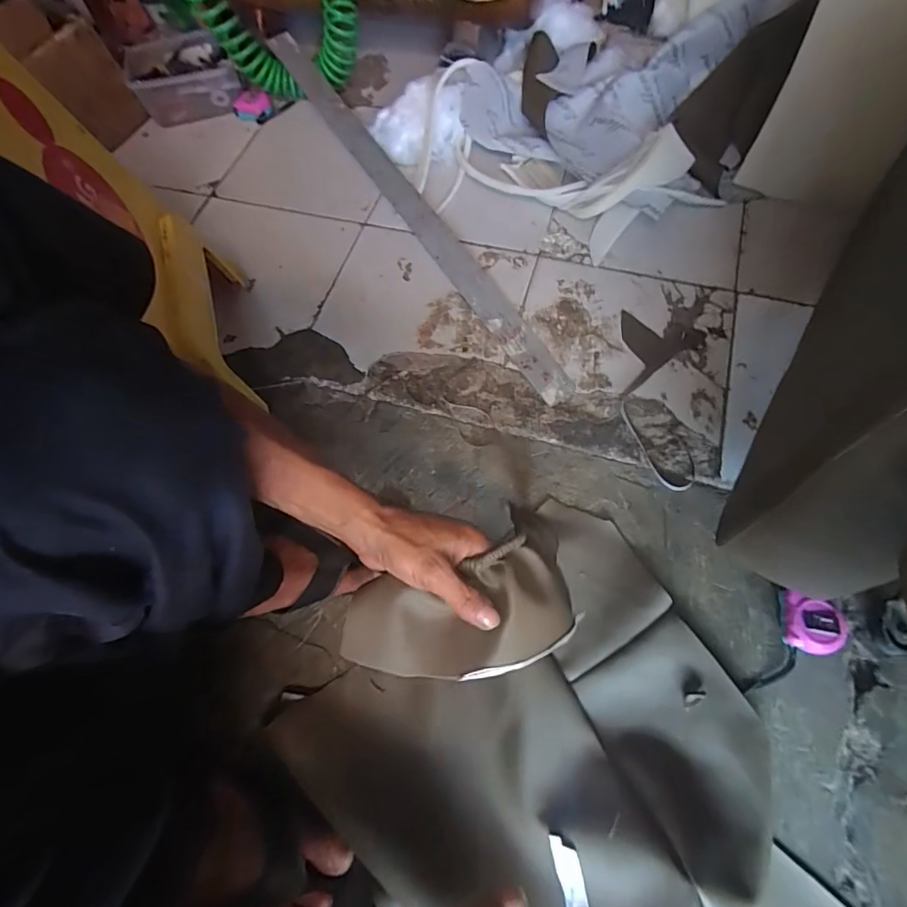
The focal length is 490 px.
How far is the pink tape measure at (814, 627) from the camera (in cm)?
52.1
